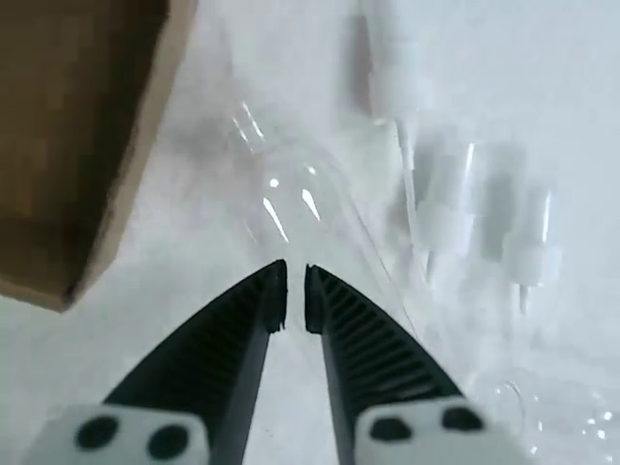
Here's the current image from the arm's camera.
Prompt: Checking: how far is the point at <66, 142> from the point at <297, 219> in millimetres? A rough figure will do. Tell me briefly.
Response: Looks like 92 mm.

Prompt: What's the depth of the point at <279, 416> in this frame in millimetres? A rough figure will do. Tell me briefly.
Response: 193 mm or so.

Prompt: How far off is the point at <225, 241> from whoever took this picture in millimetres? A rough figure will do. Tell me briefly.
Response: It's about 177 mm away.

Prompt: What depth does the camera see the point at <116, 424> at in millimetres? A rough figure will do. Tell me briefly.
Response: The depth is 75 mm.

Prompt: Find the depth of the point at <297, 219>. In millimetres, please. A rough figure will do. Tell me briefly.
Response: 180 mm from the camera.

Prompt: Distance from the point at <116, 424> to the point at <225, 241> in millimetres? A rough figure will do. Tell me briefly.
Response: The distance is about 106 mm.

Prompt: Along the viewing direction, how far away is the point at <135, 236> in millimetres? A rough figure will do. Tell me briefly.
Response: About 171 mm.

